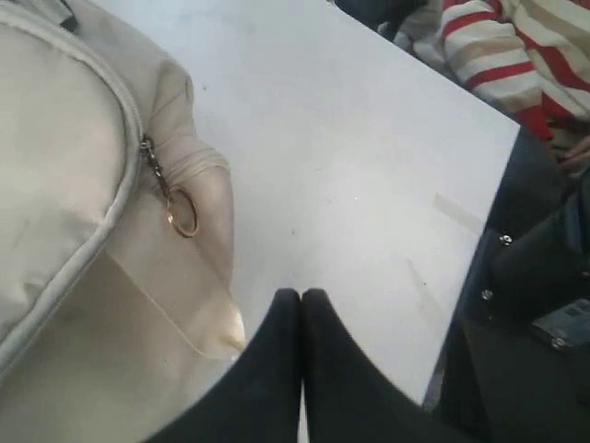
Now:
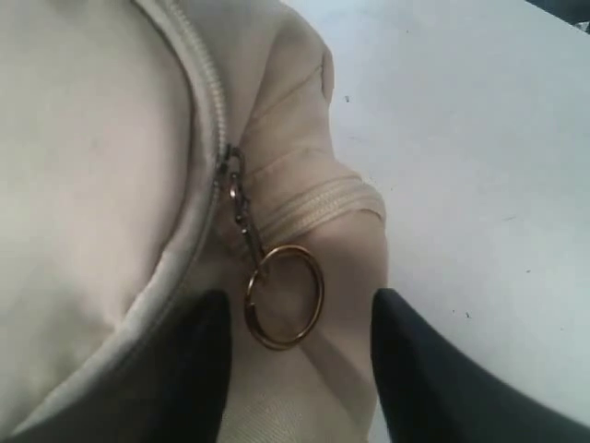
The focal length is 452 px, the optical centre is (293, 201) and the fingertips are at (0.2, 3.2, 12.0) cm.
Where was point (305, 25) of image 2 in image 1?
[174, 63]
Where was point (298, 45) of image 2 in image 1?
[171, 76]
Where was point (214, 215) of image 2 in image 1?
[140, 169]
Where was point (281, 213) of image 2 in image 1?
[170, 167]
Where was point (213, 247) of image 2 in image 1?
[137, 187]
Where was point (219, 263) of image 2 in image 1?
[141, 195]
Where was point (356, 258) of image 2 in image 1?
[215, 193]
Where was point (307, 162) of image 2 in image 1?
[182, 142]
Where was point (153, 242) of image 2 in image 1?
[112, 183]
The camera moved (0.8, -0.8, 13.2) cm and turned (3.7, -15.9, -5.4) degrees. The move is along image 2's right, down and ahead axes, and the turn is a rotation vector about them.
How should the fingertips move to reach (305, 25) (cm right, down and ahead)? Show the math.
In image 1: (174, 63)
Lens distortion: small
Without the rotation = (174, 63) rotated by (-3.7, 15.9, 5.4) degrees = (314, 94)
Disparity in y = 94 − 25 = 69 px
Pixels from centre = 94 − 201 = -107 px
Depth = (focal length × move down − pixels from centre × move ahead) / disparity = (452 × (-0.8) − (-107) × 13.2) / 69 = (-361.6 − (-1412.4)) / 69 = 1050.8 / 69 = 15.2 cm
Right of the camera = (x − centre x) × depth / focal length = (305 − 293) × 15.2 / 452 = 0.4 cm
Down from the camera = (y − centre y) × depth / focal length = (25 − 201) × 15.2 / 452 = -5.9 cm
Offset = (right, down, depth) − fingertips = (0.4, -5.9, 15.2) − (0.2, 3.2, 12.0) = (0.2, -9.1, 3.2) cm
Between the fingers? no
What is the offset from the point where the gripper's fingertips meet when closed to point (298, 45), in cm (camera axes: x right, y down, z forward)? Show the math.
In image 1: (171, 76)
Lens distortion: small
Without the rotation = (171, 76) rotated by (-3.7, 15.9, 5.4) degrees = (310, 106)
Disparity in y = 106 − 45 = 61 px
Pixels from centre = 106 − 201 = -95 px
Depth = (focal length × move down − pixels from centre × move ahead) / disparity = (452 × (-0.8) − (-95) × 13.2) / 61 = (-361.6 − (-1254)) / 61 = 892.4 / 61 = 14.6 cm
Right of the camera = (x − centre x) × depth / focal length = (298 − 293) × 14.6 / 452 = 0.2 cm
Down from the camera = (y − centre y) × depth / focal length = (45 − 201) × 14.6 / 452 = -5.0 cm
Offset = (right, down, depth) − fingertips = (0.2, -5.0, 14.6) − (0.2, 3.2, 12.0) = (0.0, -8.2, 2.6) cm
Between the fingers? no
